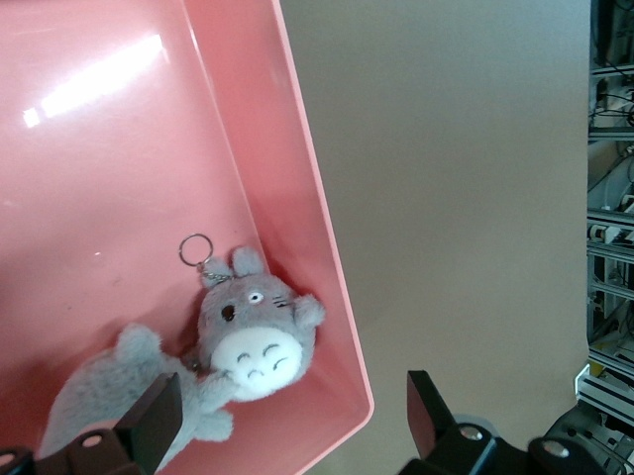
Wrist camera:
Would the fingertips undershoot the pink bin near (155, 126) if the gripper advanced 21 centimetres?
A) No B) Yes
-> A) No
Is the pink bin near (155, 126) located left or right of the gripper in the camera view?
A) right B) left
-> B) left
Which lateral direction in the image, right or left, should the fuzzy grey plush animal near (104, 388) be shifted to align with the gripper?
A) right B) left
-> A) right
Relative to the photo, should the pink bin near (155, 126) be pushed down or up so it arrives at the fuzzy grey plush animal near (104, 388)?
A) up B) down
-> B) down
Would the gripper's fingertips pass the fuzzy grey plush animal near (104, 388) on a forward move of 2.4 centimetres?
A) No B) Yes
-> A) No
